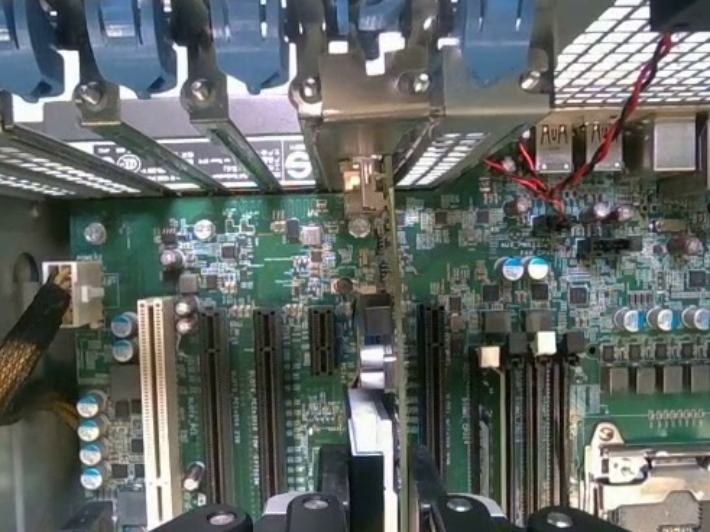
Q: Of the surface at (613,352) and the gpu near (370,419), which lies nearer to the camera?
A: gpu near (370,419)
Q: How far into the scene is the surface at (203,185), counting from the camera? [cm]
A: 19.3
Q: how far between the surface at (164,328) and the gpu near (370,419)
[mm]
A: 88
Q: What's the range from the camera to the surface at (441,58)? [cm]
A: 10.4
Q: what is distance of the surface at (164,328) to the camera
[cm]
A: 20.2
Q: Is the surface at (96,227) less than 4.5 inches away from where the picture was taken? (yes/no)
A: no
